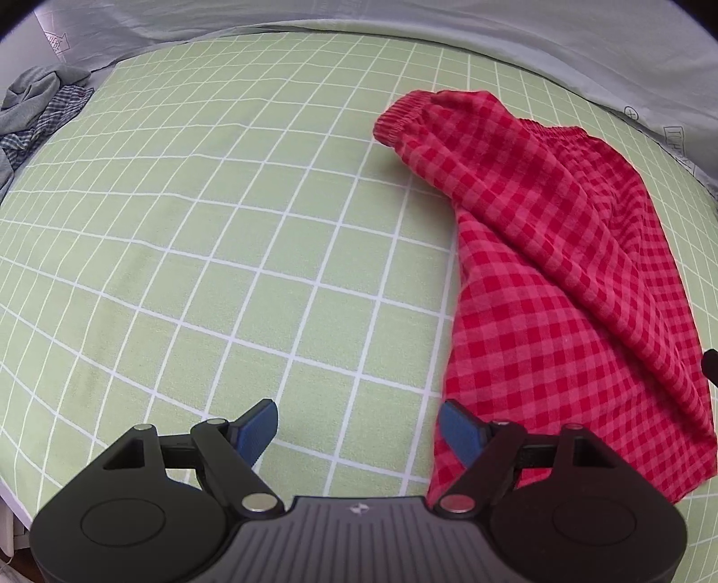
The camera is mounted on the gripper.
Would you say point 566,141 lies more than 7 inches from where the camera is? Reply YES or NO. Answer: YES
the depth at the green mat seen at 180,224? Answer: It's roughly 8.1 inches from the lens.
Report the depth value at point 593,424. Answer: Estimated at 5.8 inches.
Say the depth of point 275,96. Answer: Somewhere near 10.4 inches.
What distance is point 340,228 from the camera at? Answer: Roughly 8.1 inches.
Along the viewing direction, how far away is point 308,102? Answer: The depth is 10.2 inches.
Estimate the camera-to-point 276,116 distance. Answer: Its depth is about 9.9 inches.
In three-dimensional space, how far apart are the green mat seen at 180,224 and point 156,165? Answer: 3.5 inches or so.
